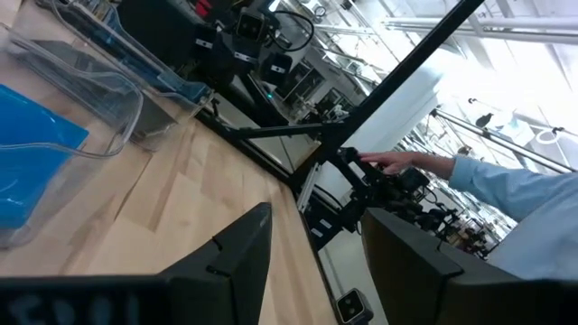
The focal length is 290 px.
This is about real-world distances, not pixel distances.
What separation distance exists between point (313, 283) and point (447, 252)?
1.385 ft

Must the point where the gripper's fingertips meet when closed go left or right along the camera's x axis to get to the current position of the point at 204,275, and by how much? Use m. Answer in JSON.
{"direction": "left", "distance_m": 0.027}

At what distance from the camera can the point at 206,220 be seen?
369 millimetres

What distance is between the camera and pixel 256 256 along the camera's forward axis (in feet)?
0.257

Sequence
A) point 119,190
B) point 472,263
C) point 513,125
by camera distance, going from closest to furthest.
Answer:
point 472,263
point 119,190
point 513,125

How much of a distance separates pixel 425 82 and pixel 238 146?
3390mm

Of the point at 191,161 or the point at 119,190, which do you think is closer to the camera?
the point at 119,190

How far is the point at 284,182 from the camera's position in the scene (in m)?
0.703

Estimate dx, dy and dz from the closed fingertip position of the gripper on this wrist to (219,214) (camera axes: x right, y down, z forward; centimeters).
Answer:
(-10.9, 4.7, 29.1)

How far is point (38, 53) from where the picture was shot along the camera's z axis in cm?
36.0

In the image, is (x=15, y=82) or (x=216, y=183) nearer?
(x=15, y=82)

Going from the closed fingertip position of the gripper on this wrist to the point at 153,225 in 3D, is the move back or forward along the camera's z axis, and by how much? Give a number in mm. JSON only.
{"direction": "forward", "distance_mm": 189}

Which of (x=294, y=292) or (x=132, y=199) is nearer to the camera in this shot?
(x=132, y=199)

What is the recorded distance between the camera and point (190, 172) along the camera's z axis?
1.392ft

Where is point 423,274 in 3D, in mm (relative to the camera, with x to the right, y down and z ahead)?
(30, 25, 66)

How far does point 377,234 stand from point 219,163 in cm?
45.1

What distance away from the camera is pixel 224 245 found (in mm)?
71

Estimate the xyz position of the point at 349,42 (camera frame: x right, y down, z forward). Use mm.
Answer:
(861, -1841, 4356)

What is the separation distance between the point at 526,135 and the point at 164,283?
4.614 m

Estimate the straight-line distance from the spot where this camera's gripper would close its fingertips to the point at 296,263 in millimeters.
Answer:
378

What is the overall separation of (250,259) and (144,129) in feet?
1.286

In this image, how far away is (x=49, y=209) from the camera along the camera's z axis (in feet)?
0.750

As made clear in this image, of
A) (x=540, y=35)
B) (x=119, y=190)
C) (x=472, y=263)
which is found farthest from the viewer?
(x=540, y=35)

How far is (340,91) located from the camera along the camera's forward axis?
159.37 inches

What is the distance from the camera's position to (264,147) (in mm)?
711

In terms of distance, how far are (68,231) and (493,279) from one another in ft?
0.905

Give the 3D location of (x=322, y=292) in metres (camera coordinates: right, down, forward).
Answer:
(0.049, 0.199, 0.457)
